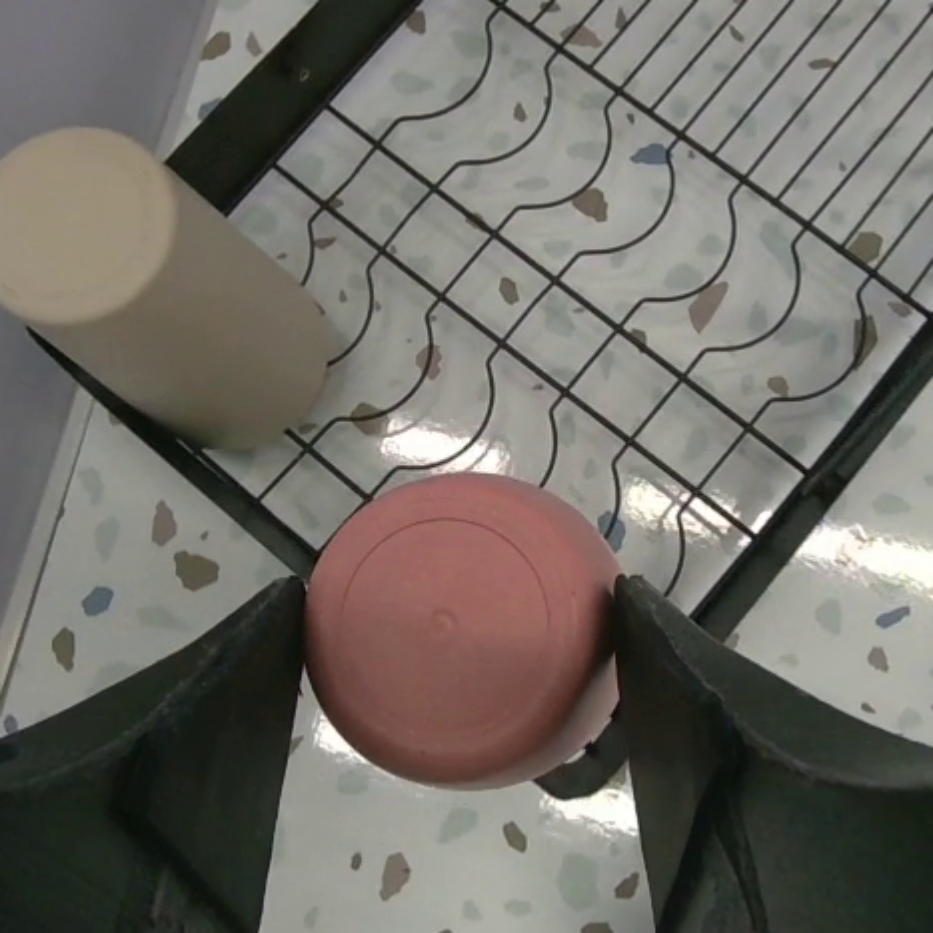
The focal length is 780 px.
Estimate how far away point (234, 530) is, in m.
0.361
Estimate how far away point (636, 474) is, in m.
0.357
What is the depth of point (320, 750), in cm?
34.7
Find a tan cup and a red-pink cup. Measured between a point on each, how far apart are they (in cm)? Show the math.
Tan cup: at (156, 306), depth ≈ 22.4 cm
Red-pink cup: at (448, 664), depth ≈ 13.3 cm
Difference across the image ≈ 12.1 cm
Depth difference = 22.4 - 13.3 = 9.1 cm
Total distance = √(difference across the image² + depth difference²) = √(12.1² + 9.1²) = 15.1 cm
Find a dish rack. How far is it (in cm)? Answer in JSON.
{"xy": [896, 388], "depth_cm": 29.8}
